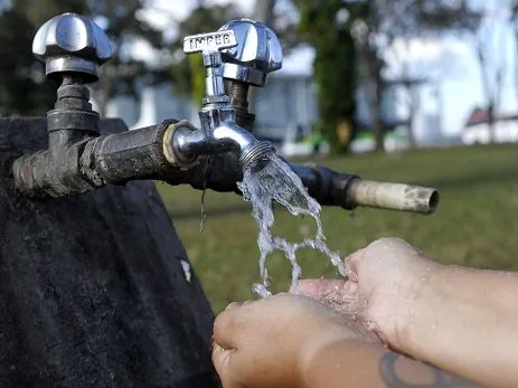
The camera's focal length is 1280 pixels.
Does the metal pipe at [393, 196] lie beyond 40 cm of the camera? yes
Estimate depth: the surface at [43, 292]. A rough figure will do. 95 cm
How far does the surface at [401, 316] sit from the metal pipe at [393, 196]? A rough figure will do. 23 cm
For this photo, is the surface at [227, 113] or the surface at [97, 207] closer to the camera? the surface at [227, 113]
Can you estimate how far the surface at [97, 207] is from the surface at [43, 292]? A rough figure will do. 11 cm
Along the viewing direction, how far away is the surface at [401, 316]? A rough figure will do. 83 cm
